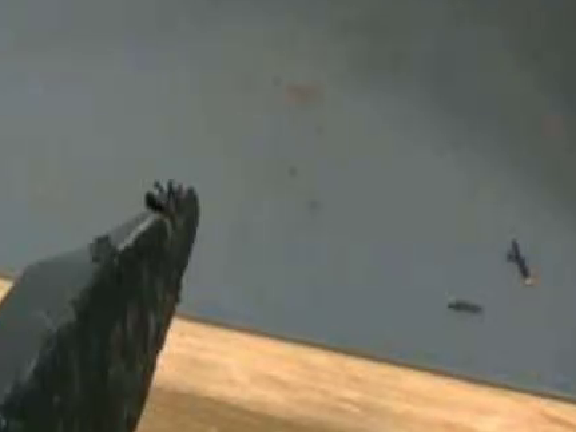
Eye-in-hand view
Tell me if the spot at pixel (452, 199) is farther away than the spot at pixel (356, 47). No
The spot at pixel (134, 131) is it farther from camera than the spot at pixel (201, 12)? No
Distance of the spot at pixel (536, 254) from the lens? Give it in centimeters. 21.2cm
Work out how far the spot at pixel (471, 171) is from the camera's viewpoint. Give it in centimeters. 25.2cm
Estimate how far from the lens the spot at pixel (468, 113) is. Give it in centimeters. 28.5cm
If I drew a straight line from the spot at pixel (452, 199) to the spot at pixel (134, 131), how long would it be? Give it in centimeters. 14.1cm
